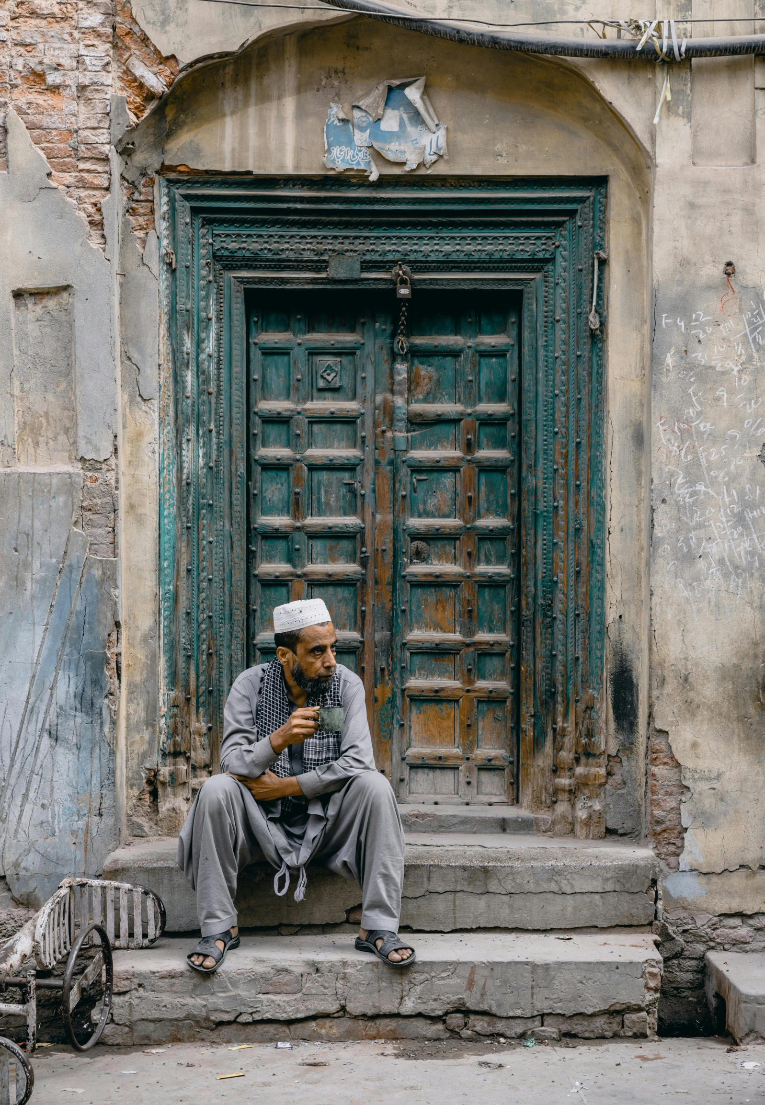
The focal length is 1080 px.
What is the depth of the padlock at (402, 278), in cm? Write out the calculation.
Opposite edges: (400, 262), (399, 299)
True size ≈ 17.0 cm
Apparent size = √((400 − 399)² + (299 − 262)²) = 37 px
Depth = focal length × true size ÷ apparent size = 1080 × 17.0 ÷ 37 = 496.2 cm
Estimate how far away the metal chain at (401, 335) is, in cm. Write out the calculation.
Opposite edges: (402, 301), (402, 355)
True size ≈ 25.7 cm
Apparent size = 355 − 301 = 54 px
Depth = focal length × true size ÷ apparent size = 1080 × 25.7 ÷ 54 = 514.0 cm
